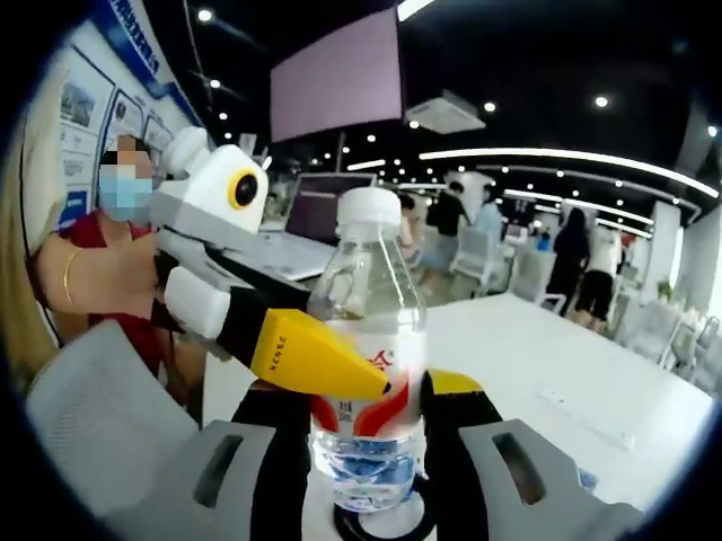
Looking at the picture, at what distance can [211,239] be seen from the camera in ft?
0.403

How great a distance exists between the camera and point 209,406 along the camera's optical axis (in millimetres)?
257

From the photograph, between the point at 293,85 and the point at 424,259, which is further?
the point at 424,259

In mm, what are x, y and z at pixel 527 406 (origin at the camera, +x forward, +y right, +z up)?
(316, 304, -265)

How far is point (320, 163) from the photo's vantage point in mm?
4138

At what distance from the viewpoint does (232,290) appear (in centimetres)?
8.1

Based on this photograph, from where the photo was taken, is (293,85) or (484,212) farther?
(484,212)

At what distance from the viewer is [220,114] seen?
3.244m

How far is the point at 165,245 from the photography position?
0.090 metres

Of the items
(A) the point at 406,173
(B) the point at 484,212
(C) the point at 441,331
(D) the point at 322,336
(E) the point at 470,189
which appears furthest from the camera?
(A) the point at 406,173

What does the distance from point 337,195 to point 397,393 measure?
2.175 ft

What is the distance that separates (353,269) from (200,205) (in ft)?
0.309

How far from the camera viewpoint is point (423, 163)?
178.36 inches

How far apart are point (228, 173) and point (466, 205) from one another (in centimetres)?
326.7

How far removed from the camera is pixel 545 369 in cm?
42.4

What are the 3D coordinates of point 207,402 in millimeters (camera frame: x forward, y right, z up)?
(262, -243, -210)

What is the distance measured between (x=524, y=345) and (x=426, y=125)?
3.485m

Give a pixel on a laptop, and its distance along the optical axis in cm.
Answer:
[296,231], 78.3 cm
